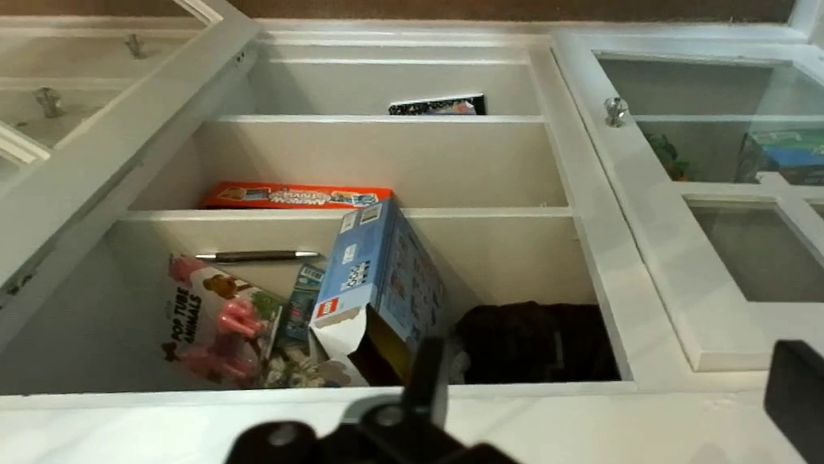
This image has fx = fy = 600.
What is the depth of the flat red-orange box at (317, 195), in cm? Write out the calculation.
True size ≈ 27.3 cm
Opposite edges: (206, 195), (392, 196)
Size in the image = √((392 − 206)² + (196 − 195)²) = 186 px
Distance from the camera = focal length × true size ÷ size in the image = 600 × 27.3 ÷ 186 = 88.1 cm
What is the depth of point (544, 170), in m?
0.938
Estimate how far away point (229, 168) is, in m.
0.912
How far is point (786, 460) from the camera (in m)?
0.342
